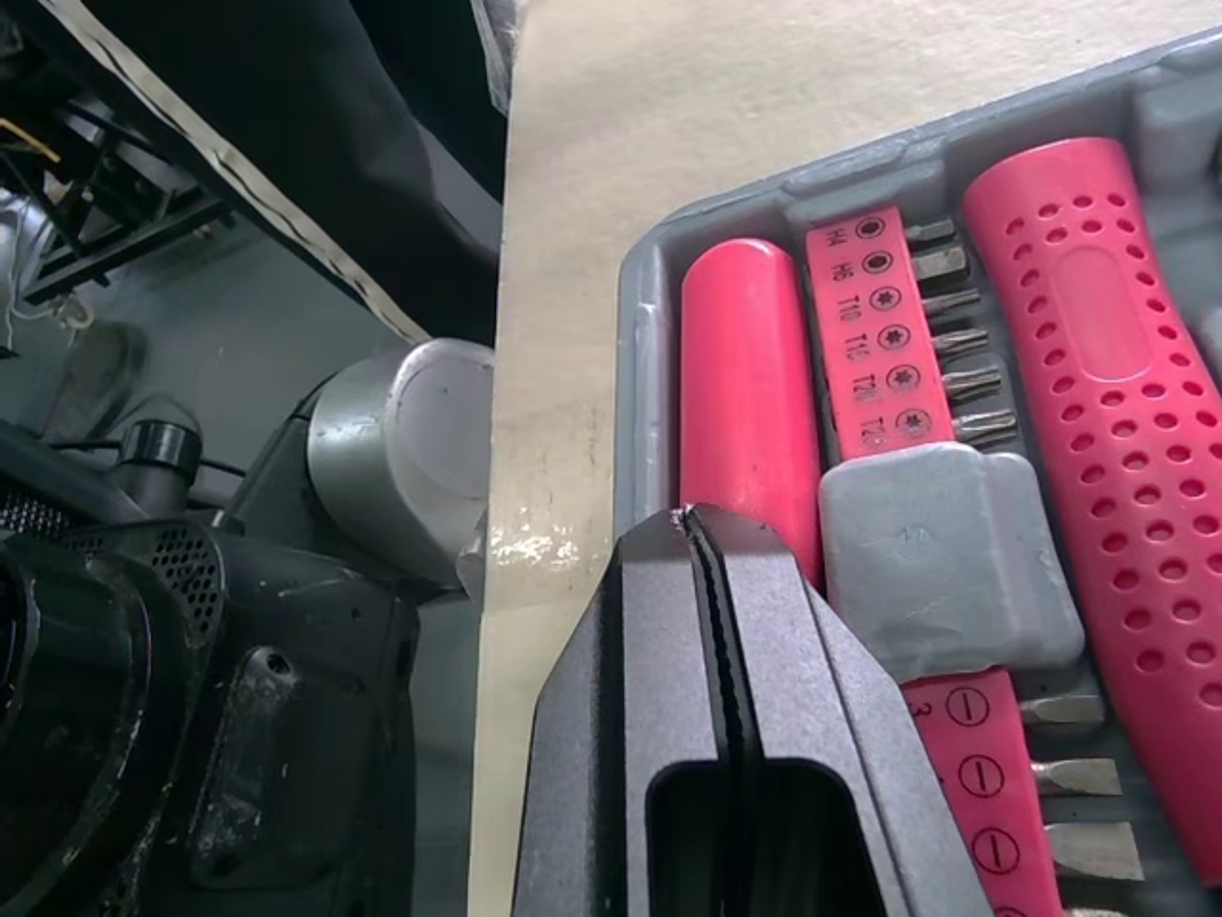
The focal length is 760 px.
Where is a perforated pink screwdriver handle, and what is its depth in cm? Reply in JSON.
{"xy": [1121, 396], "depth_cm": 9.6}
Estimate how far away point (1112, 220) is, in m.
0.11
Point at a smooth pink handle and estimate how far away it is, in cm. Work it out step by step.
Pixel: (749, 447)
Edge pixels: (680, 411), (814, 411)
Size in the image = 814 - 680 = 134 px
True size: about 2.1 cm
Distance = focal length * true size / size in the image = 760 * 2.1 / 134 = 11.9 cm
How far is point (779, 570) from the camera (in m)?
0.08
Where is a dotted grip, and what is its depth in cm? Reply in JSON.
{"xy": [881, 363], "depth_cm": 11.4}
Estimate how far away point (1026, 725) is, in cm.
8.8
